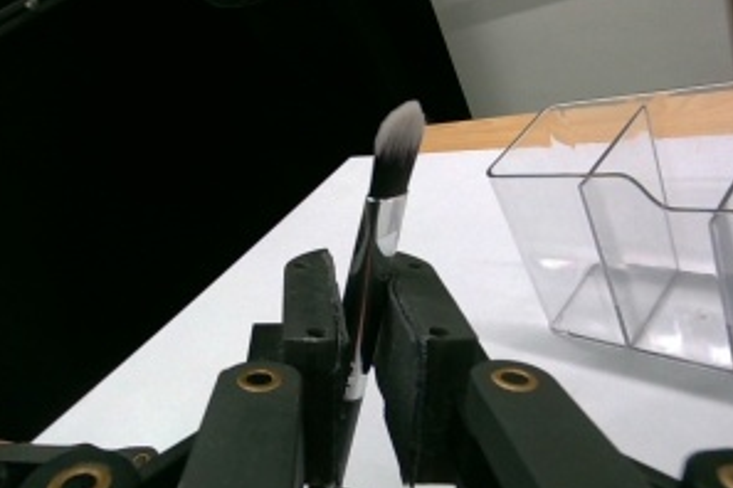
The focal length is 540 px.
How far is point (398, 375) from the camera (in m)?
0.089
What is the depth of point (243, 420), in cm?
6.5
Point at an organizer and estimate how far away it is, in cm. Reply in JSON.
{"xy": [652, 210], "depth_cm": 19.1}
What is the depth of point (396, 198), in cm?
8.9
